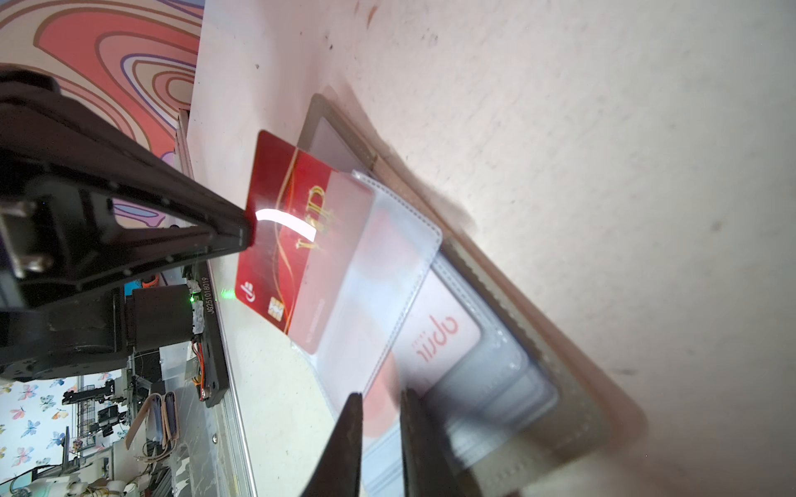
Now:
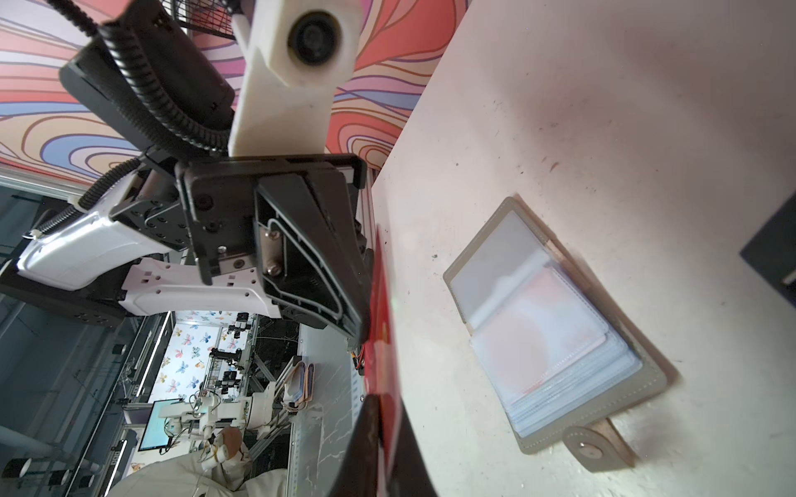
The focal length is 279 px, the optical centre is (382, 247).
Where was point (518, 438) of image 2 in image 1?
out of view
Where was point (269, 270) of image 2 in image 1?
moved
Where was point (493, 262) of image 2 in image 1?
hidden
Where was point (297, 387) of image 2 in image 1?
[154, 427]
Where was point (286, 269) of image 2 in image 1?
moved
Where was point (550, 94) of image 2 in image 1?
out of view
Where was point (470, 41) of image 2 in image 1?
out of view
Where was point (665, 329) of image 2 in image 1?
[592, 301]
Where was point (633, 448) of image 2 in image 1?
out of view
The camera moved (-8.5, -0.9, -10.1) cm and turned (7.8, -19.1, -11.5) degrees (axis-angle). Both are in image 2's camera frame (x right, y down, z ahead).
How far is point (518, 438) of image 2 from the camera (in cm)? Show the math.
In image 1: out of view, so can't triangulate
Depth ~ 19.7 cm
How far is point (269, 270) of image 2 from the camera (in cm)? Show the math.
In image 1: it moved, so can't triangulate
Depth ~ 14.6 cm
